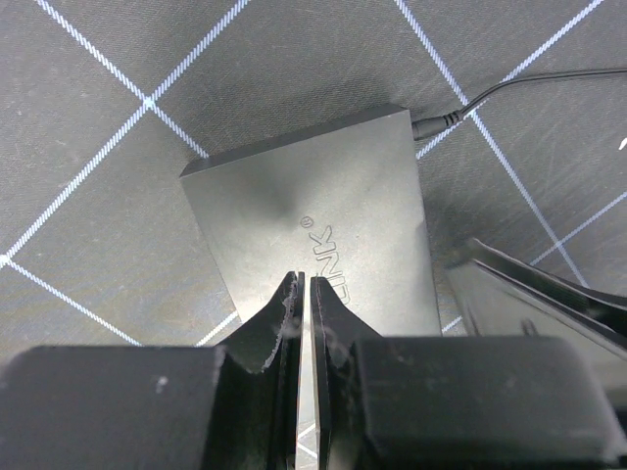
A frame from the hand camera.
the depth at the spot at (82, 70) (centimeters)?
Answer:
15.8cm.
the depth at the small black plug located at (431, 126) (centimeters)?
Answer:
17.5cm.
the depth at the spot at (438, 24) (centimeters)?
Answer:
16.9cm.
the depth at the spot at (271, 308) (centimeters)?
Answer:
10.6cm.
